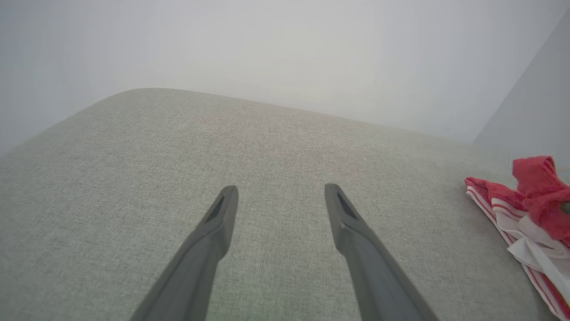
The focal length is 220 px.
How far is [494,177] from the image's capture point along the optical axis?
0.306 m

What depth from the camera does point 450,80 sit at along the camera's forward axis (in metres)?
0.576

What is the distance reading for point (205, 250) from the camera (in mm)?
68

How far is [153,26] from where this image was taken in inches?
20.88

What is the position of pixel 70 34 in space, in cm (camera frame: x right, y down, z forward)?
(-56.9, -31.3, 54.8)

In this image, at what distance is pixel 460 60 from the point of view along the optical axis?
21.53 inches

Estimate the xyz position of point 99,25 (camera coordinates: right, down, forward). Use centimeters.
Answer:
(-46.8, -32.3, 53.2)

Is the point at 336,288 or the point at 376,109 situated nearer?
the point at 336,288

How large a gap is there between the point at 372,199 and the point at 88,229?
268 millimetres

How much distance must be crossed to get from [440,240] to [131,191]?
306 millimetres

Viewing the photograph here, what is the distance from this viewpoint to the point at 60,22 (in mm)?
533

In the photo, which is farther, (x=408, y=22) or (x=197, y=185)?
(x=408, y=22)

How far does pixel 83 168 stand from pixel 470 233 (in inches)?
16.38

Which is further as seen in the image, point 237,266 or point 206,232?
point 237,266

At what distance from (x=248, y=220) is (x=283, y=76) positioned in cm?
48.0

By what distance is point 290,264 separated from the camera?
17.5cm

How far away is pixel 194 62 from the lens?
0.585 metres

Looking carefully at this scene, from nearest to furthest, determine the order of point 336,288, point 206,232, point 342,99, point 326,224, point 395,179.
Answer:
1. point 206,232
2. point 336,288
3. point 326,224
4. point 395,179
5. point 342,99

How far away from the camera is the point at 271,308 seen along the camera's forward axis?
0.496 ft

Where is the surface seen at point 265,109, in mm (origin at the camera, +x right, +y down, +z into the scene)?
(-35, -80, 403)

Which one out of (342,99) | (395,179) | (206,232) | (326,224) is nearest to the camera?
(206,232)

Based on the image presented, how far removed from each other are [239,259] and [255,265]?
0.044 ft

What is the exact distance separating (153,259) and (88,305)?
0.046 m
